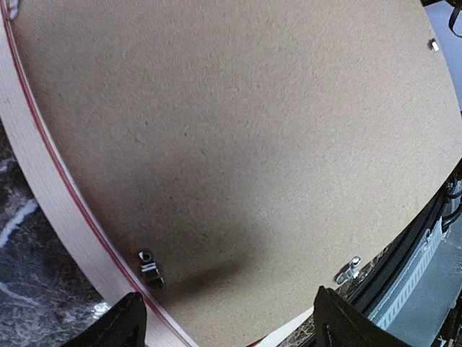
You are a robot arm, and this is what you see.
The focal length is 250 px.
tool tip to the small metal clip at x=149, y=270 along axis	2.4 centimeters.
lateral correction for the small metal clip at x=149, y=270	Left.
